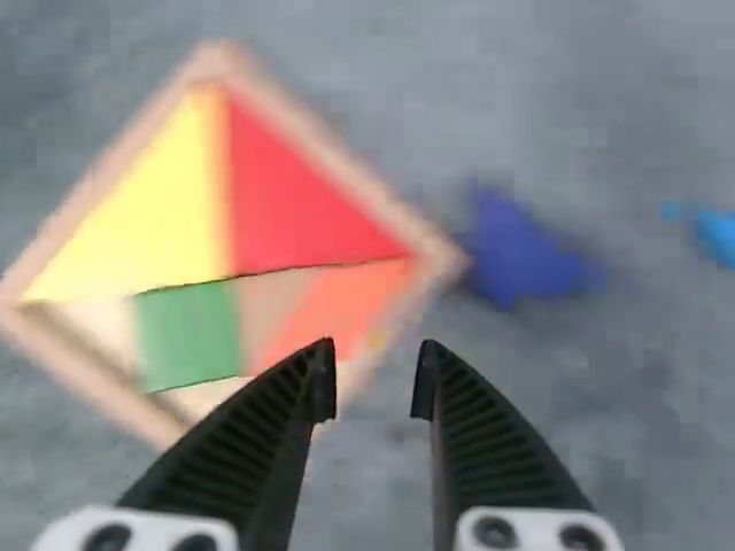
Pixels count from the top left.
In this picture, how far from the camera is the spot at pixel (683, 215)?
Close to 20.8 centimeters.
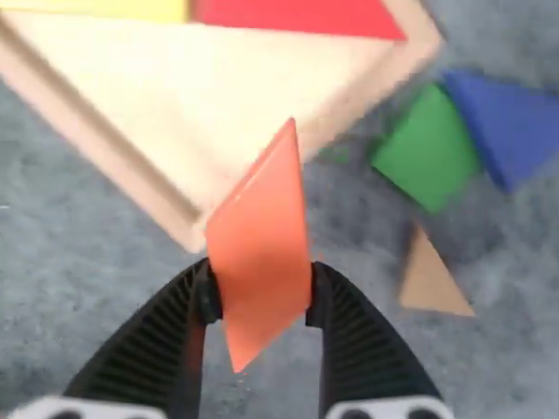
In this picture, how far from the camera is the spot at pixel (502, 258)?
Close to 18.6 centimeters.
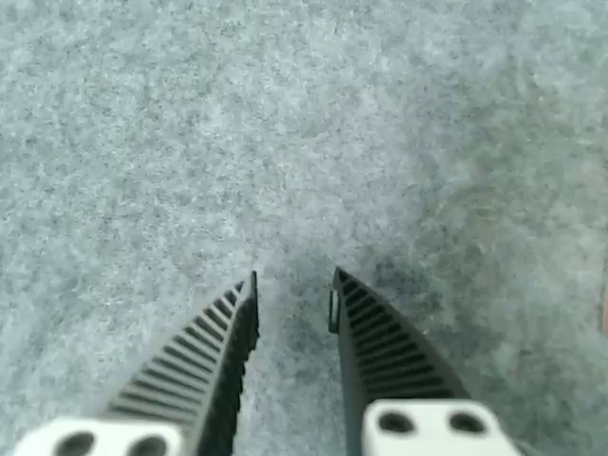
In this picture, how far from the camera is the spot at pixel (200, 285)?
Close to 13.3 centimeters.
